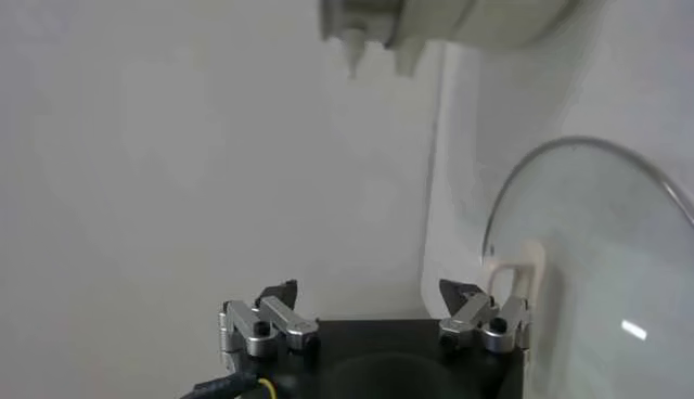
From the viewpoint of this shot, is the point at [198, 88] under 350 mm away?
no
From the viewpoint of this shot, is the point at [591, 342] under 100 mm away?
no
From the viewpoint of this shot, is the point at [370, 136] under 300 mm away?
no
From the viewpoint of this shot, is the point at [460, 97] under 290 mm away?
no
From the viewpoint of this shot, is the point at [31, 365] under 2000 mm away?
yes
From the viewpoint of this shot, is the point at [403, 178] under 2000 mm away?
yes
